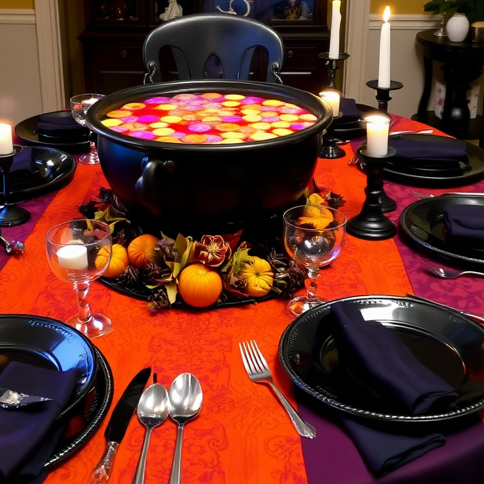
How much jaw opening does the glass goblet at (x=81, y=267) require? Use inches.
Roughly 3.0 in
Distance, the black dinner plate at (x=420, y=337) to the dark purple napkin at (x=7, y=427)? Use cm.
Roughly 52.0 cm
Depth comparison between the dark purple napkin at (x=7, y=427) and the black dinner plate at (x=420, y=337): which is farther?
The black dinner plate
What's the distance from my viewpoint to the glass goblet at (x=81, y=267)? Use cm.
Roughly 122.0 cm
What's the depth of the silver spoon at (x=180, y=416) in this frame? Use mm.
Roughly 1078 mm
